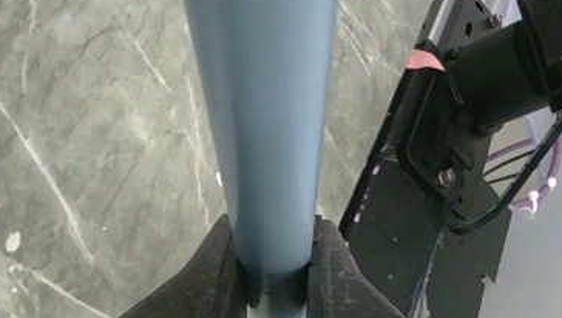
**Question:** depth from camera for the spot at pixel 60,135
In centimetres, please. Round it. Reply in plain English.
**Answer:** About 29 cm.

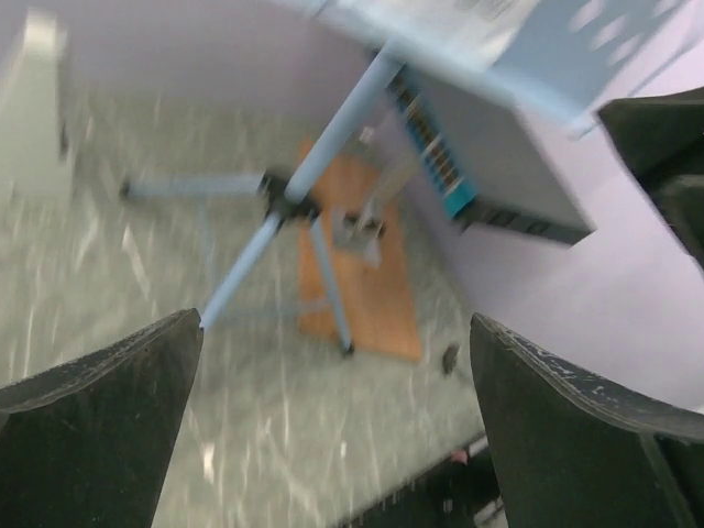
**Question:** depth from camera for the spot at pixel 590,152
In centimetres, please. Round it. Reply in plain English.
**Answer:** About 81 cm.

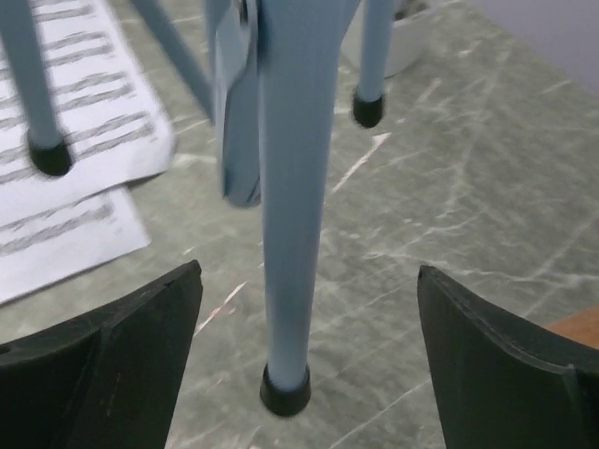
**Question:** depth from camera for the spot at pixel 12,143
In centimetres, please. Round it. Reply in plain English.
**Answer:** About 35 cm.

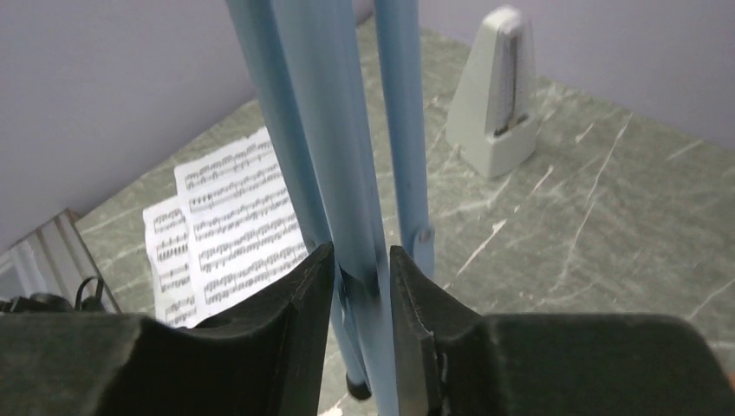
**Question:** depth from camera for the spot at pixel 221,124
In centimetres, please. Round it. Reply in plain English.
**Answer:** About 68 cm.

